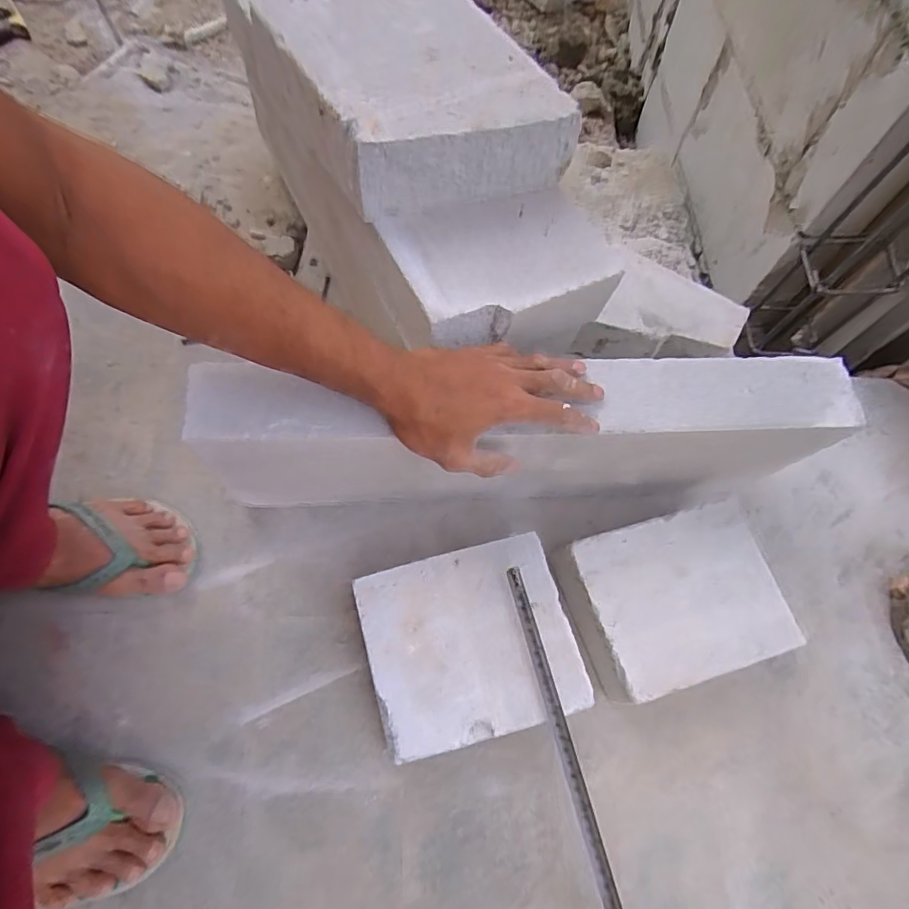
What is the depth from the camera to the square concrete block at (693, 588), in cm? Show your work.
Edge pixels: (577, 641), (772, 573)
True size across the line of sight ≈ 22.1 cm
Apparent size = √((772 − 577)² + (641 − 573)²) = 207 px
Focal length ≈ 510 px
Depth = focal length × true size / apparent size = 510 × 22.1 / 207 = 54.4 cm
